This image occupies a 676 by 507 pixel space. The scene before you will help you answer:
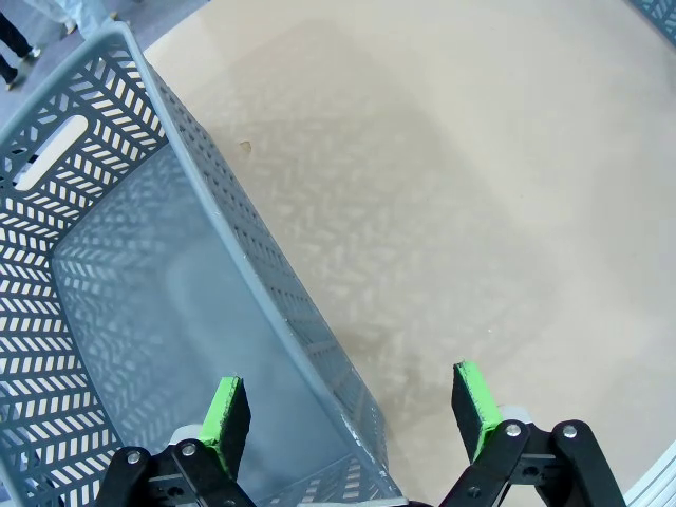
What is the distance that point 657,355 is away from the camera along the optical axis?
20.6 cm

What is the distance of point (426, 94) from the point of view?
26.6 cm

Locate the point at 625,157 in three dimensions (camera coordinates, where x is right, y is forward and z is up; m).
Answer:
(0.229, 0.233, 0.077)

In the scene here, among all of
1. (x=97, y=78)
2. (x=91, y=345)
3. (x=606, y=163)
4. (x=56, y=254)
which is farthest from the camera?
(x=56, y=254)

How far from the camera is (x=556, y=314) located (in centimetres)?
22.6

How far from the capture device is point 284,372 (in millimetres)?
245

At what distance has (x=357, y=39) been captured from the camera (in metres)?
0.283

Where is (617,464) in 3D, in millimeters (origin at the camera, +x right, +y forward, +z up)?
(210, 197, -156)

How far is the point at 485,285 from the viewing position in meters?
0.237

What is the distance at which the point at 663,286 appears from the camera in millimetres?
213

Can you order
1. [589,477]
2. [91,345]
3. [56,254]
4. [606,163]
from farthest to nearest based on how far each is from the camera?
1. [56,254]
2. [91,345]
3. [606,163]
4. [589,477]

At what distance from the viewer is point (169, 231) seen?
27.4cm

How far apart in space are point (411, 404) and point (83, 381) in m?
0.257

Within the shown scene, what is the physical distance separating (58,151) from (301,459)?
0.946ft

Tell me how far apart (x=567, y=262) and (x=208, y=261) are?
10.01 inches

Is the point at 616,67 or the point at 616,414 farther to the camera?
the point at 616,67

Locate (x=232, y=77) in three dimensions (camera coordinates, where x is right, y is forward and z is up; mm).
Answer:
(-89, 295, 152)

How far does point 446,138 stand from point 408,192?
0.050 m

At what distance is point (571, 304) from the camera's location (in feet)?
0.739

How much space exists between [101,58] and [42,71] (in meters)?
2.442

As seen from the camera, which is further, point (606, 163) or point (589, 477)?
point (606, 163)

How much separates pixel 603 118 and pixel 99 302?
1.447ft

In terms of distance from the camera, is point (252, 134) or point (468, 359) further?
point (252, 134)
